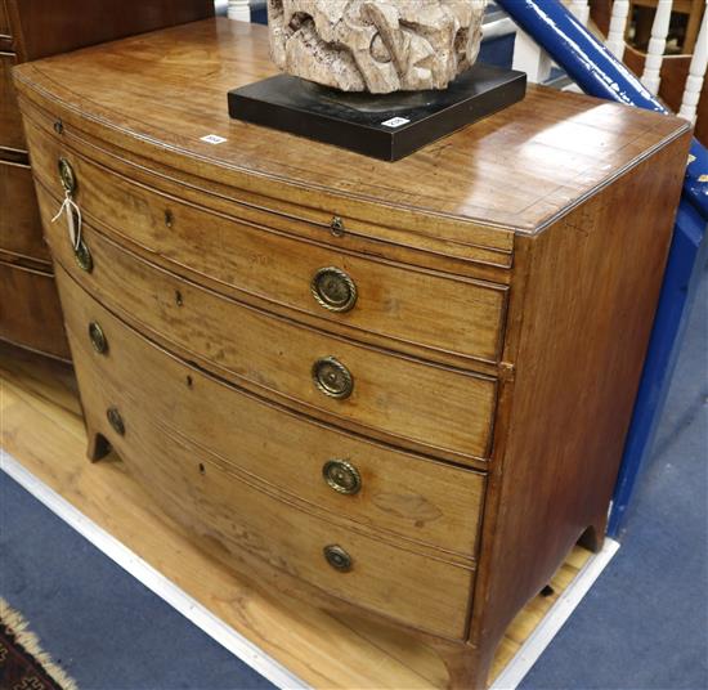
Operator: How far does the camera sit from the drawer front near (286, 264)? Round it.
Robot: 1.7 m
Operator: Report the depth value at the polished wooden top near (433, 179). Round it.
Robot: 1.7 m
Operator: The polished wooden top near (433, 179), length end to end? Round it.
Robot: 1.0 m
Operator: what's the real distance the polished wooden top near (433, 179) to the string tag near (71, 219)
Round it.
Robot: 0.7 m
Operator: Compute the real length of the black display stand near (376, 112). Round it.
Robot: 0.4 m
